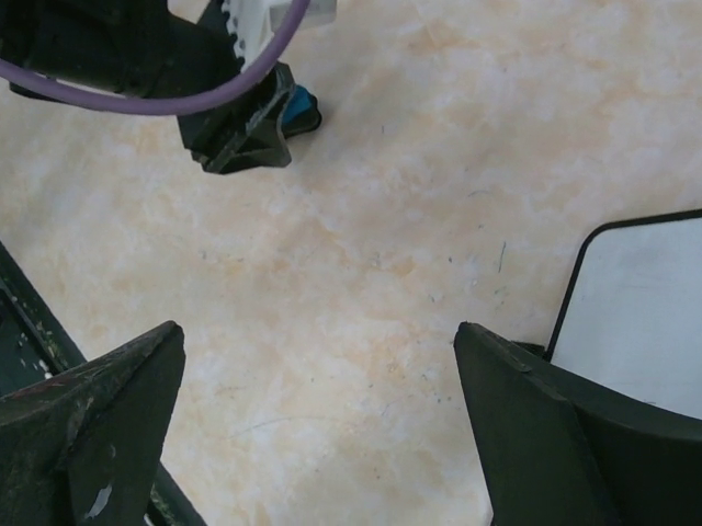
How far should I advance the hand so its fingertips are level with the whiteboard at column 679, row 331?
Still 4.1 cm.
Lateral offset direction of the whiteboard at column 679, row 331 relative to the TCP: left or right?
Should be right.
